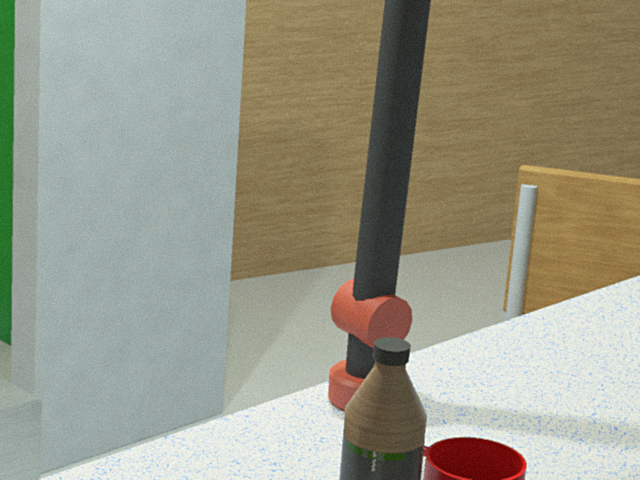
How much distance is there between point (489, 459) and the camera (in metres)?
1.42

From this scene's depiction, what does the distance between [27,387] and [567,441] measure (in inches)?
73.37

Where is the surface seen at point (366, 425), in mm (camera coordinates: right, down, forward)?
(38, 150, 1275)

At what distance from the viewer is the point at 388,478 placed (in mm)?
1285

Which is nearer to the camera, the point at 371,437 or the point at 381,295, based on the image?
the point at 371,437

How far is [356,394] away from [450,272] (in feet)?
11.32

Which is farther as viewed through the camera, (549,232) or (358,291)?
(549,232)

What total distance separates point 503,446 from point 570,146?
12.395 feet

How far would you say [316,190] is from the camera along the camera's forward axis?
459.0 centimetres

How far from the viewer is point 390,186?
156.9 cm

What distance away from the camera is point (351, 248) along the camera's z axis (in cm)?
472.8

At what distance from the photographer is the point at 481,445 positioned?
1.42 metres

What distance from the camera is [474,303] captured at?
14.729ft

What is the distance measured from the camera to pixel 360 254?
1.60 meters

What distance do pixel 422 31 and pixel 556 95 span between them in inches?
139.16

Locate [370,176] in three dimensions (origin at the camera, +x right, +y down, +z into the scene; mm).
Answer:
(50, -63, 1574)

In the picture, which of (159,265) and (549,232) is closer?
(549,232)

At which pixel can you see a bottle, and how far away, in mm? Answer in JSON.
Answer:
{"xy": [384, 420], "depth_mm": 1272}
